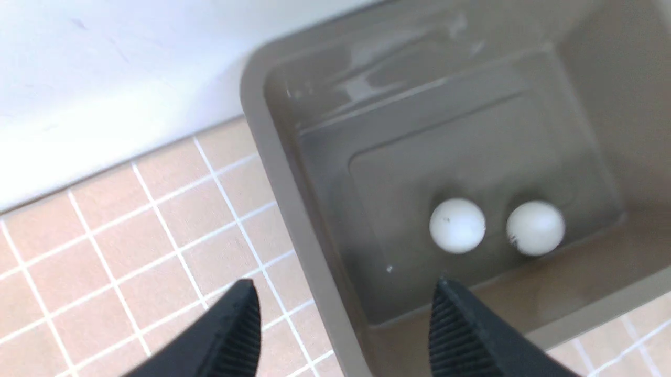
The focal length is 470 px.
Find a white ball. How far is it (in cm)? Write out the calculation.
Position in the image: (457, 218)
Edge pixels: (429, 226), (485, 226)
Size in the image = 485 - 429 = 56 px
Physical size ≈ 4.0 cm
Distance = focal length * physical size / size in the image = 470 * 4.0 / 56 = 33.6 cm
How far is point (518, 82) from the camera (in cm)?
40.0
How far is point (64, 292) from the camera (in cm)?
32.7
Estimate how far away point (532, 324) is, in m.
0.283
